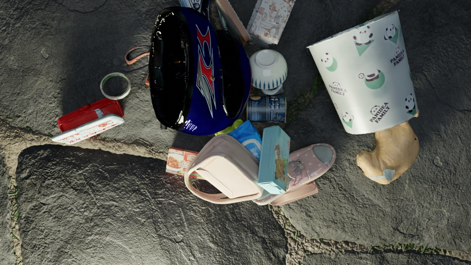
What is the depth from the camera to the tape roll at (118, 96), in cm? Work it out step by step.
Edge pixels: (99, 86), (130, 86)
Actual span across the line of sight ≈ 9.1 cm
Span in the image = 130 − 99 = 31 px
Focal length ≈ 340 px
Depth = focal length × actual span / span in the image = 340 × 9.1 / 31 = 99.8 cm
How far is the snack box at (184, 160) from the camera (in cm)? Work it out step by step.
Edge pixels: (165, 171), (204, 178)
Actual span across the line of sight ≈ 11.7 cm
Span in the image = √((204 − 165)² + (178 − 171)²) = 40 px
Depth = focal length × actual span / span in the image = 340 × 11.7 / 40 = 99.4 cm
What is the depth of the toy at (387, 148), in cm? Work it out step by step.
Edge pixels: (363, 172), (415, 134)
Actual span across the line of sight ≈ 18.1 cm
Span in the image = √((415 − 363)² + (172 − 134)²) = 64 px
Depth = focal length × actual span / span in the image = 340 × 18.1 / 64 = 96.2 cm
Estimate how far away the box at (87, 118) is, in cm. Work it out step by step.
Edge pixels: (51, 138), (122, 109)
Actual span across the line of sight ≈ 22.5 cm
Span in the image = √((122 − 51)² + (138 − 109)²) = 77 px
Depth = focal length × actual span / span in the image = 340 × 22.5 / 77 = 99.4 cm
